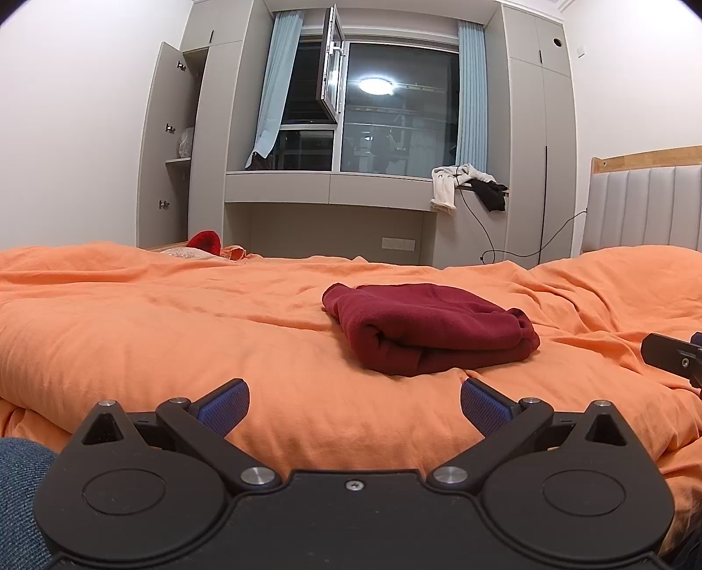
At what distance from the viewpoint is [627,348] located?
35.0cm

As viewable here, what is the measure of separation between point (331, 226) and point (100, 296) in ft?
7.320

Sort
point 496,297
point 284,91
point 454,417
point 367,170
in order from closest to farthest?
point 454,417
point 496,297
point 284,91
point 367,170

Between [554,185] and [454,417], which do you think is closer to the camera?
[454,417]

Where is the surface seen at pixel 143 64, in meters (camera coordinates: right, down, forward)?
(-1.377, -1.542, 1.372)

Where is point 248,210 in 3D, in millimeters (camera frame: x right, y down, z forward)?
(-840, -710, 2436)

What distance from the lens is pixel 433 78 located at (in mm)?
2486

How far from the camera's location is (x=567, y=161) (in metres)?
1.831

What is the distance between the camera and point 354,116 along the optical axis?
2591mm

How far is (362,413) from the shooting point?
8.97 inches

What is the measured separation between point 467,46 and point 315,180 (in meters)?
1.856

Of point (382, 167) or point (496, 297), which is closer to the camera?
point (496, 297)

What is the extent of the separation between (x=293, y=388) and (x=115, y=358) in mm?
165

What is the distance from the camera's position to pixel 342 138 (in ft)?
8.639

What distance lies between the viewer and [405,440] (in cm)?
21.0

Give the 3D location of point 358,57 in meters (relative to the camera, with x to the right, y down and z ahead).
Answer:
(0.029, -2.223, 2.405)

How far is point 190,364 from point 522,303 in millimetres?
572

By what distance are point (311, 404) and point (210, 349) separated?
11.8 cm

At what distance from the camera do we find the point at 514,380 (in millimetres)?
290

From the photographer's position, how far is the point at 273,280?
67.1cm

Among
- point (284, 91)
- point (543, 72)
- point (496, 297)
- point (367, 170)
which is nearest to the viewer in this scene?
point (496, 297)

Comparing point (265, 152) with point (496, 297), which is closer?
point (496, 297)

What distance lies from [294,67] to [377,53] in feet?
2.597
